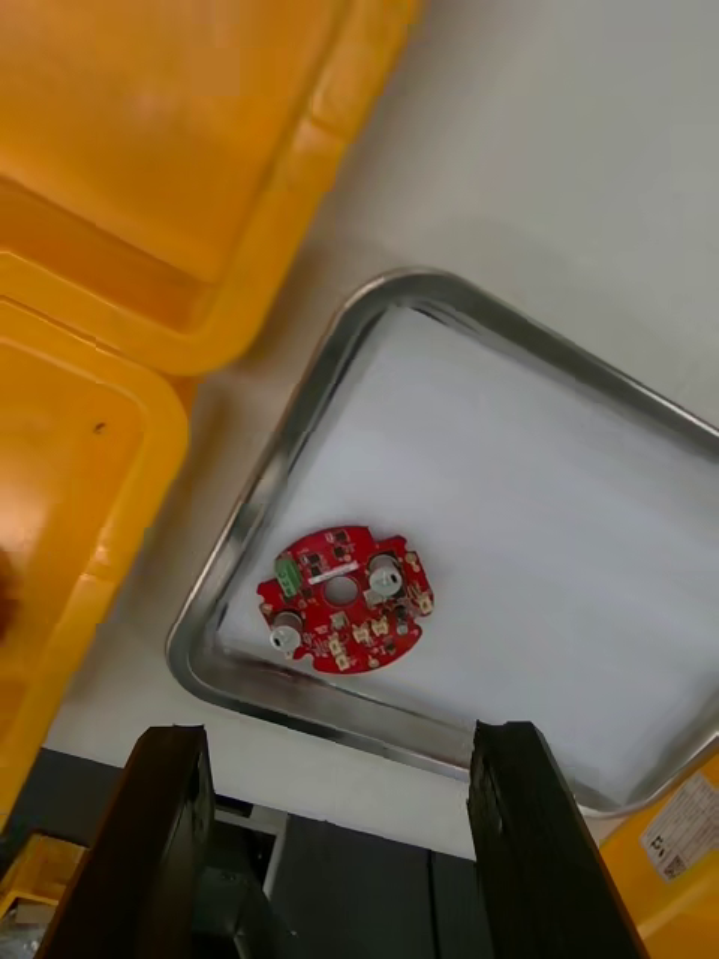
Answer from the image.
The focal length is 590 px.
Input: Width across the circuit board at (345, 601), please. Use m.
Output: 0.088 metres.
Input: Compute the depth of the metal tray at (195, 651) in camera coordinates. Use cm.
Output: 31.7 centimetres.
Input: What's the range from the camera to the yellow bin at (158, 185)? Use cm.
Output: 23.3 centimetres.
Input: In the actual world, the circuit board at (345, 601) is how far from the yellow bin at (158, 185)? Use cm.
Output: 22.0 centimetres.
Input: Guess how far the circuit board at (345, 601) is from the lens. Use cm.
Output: 32.4 centimetres.
